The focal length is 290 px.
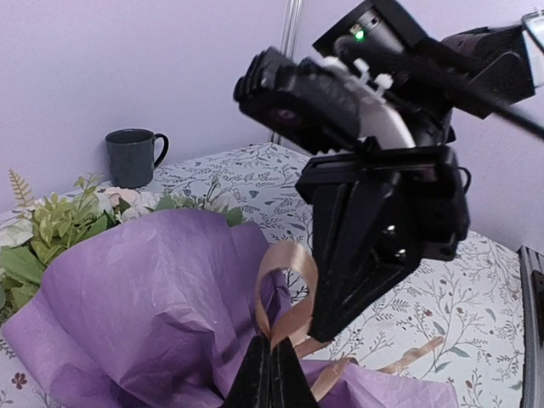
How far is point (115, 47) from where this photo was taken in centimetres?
41.1

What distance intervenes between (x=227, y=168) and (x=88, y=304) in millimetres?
488

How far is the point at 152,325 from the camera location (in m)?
0.133

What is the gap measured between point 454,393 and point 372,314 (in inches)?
6.45

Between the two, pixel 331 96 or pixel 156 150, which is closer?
pixel 331 96

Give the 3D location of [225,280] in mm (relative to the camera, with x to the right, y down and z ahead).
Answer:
(-28, 51, 177)

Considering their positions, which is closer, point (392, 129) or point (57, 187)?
point (392, 129)

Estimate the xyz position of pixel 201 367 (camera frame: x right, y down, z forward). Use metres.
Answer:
(-0.042, 0.103, 0.155)

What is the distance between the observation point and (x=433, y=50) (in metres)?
0.159

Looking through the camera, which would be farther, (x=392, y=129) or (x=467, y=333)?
(x=467, y=333)

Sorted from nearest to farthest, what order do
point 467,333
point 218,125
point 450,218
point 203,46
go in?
point 450,218 → point 467,333 → point 203,46 → point 218,125

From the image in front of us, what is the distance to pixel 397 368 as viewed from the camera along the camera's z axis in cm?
23.6

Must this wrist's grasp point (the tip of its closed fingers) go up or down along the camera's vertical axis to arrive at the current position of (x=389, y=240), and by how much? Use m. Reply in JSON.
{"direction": "up", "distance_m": 0.031}

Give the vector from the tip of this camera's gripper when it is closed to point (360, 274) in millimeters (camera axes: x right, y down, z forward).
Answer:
(48, -12, 51)

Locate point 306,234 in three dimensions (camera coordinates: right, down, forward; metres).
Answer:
(0.056, 0.051, 0.432)

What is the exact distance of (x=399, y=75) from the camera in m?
0.167

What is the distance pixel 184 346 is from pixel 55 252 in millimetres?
146

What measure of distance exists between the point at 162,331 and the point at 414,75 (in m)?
0.218

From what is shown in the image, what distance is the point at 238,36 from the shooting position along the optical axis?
608mm

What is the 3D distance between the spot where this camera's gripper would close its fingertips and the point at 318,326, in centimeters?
4.0

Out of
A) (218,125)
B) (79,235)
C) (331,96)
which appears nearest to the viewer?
(331,96)

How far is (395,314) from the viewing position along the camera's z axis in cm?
30.1

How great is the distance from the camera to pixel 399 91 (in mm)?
174

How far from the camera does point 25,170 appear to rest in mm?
366

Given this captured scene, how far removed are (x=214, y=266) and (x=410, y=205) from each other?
4.67 inches

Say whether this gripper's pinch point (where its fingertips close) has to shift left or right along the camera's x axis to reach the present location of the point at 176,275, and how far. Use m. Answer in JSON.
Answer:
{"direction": "left", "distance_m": 0.051}

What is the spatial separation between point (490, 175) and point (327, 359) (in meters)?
0.540
